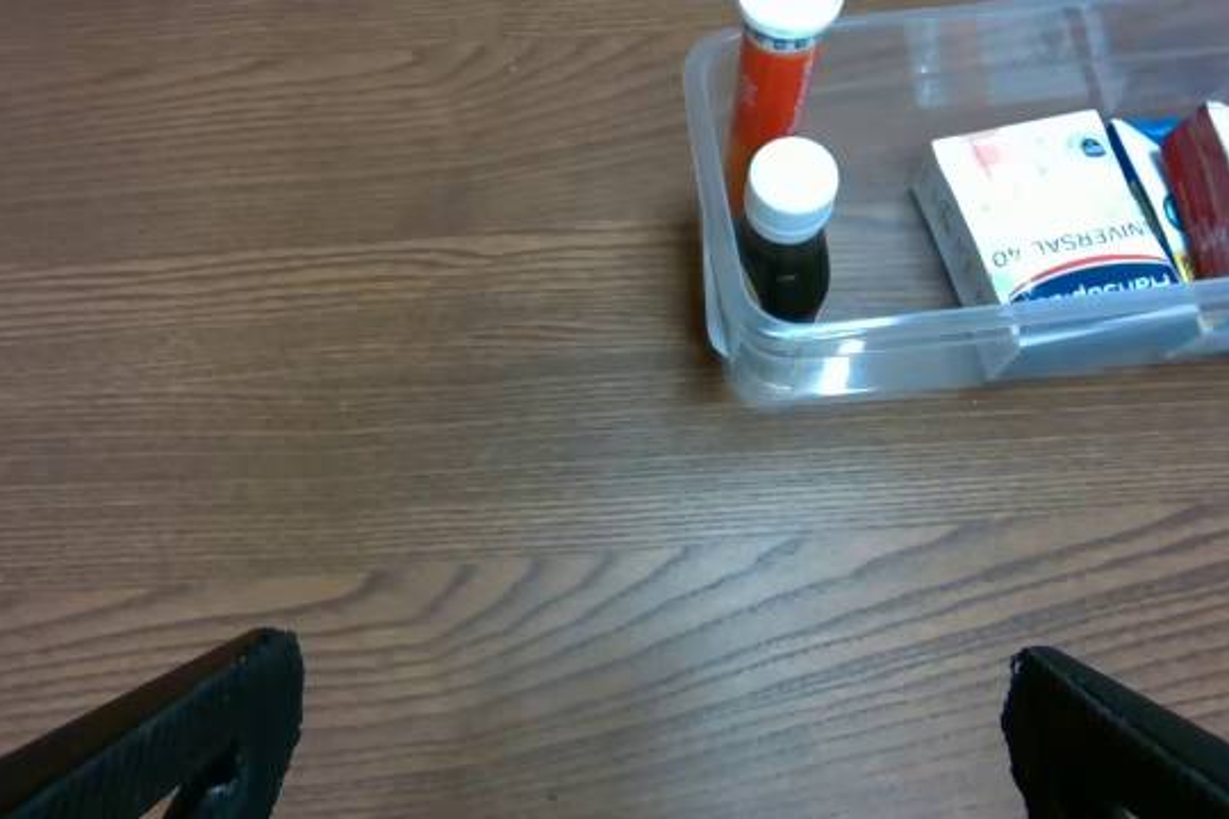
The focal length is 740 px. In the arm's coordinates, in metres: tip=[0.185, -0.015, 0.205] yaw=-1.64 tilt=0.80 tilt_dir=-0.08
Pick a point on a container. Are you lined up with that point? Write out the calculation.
Container: at (934, 71)
Spot straight below the gripper: (643, 674)
Offset right in the picture ≈ 0.119 m
Offset up in the picture ≈ 0.239 m
Picture right, in the arm's axes = (cos(yaw), sin(yaw)) = (cos(-1.64), sin(-1.64)) = (-0.069, -0.998)
Picture up, in the arm's axes = (-sin(yaw), cos(yaw)) = (0.998, -0.069)
Move = offset right * picture right + offset up * picture up = 0.119 * (-0.069, -0.998) + 0.239 * (0.998, -0.069) = (0.230, -0.135) m
New position = tip + move = (0.185, -0.015) + (0.230, -0.135) = (0.415, -0.150) m
Distance to move = sqrt(0.230^2 + (-0.135)^2) = 0.267 m
Lined up (within 0.02 m)? 0.267 >= 0.02, so no
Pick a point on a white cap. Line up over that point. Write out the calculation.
White cap: at (793, 183)
Spot straight below the gripper: (643, 674)
Offset right in the picture ≈ 0.047 m
Offset up in the picture ≈ 0.151 m
Picture right, in the arm's axes = (cos(yaw), sin(yaw)) = (cos(-1.64), sin(-1.64)) = (-0.069, -0.998)
Picture up, in the arm's axes = (-sin(yaw), cos(yaw)) = (0.998, -0.069)
Move = offset right * picture right + offset up * picture up = 0.047 * (-0.069, -0.998) + 0.151 * (0.998, -0.069) = (0.147, -0.057) m
New position = tip + move = (0.185, -0.015) + (0.147, -0.057) = (0.332, -0.072) m
Distance to move = sqrt(0.147^2 + (-0.057)^2) = 0.158 m
Already lined up (within 0.02 m)? 0.158 >= 0.02, so no
